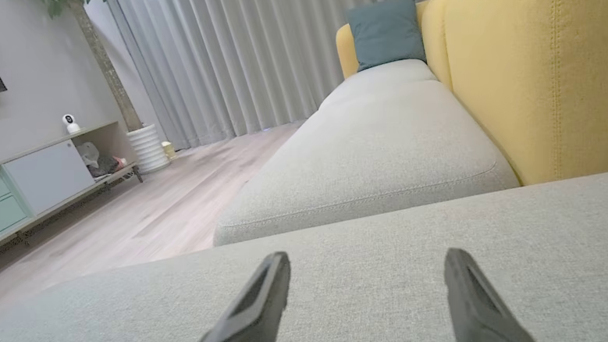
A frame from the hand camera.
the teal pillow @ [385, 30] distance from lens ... 269.9 centimeters
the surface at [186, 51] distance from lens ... 398.5 centimeters
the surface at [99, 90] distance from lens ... 350.5 centimeters
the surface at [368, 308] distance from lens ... 27.5 centimeters
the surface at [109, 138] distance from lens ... 334.3 centimeters
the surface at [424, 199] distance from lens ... 60.2 centimeters
